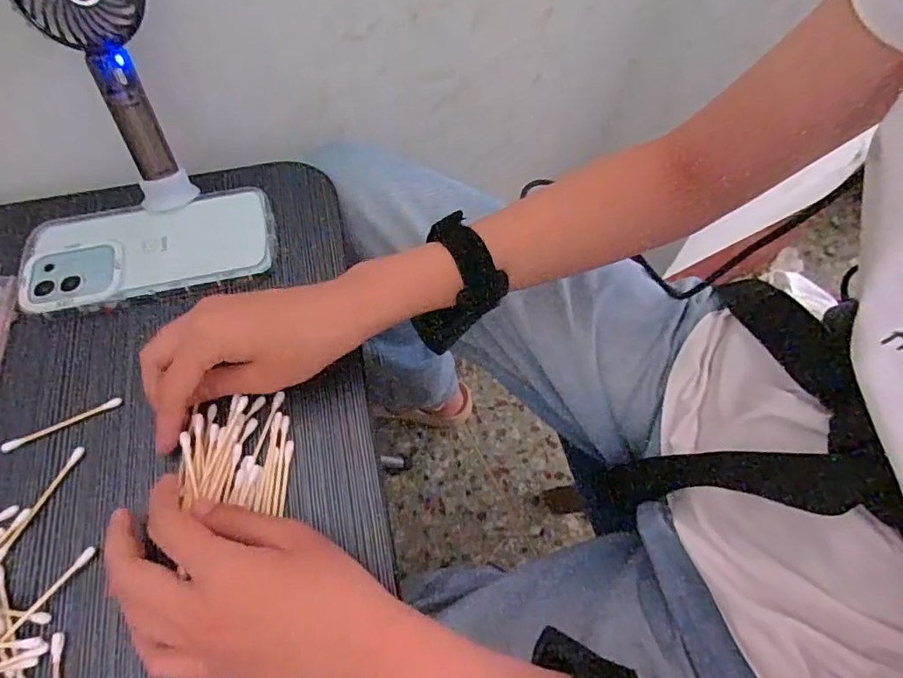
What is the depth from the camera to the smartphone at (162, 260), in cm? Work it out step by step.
Opposite edges: (18, 274), (274, 230)
True size across the view: about 18.2 cm
Size in pixels = sqrt((274 - 18)^2 + (274 - 230)^2) = 260 px
Focal length: about 530 px
Depth = focal length * true size / size in pixels = 530 * 18.2 / 260 = 37.1 cm
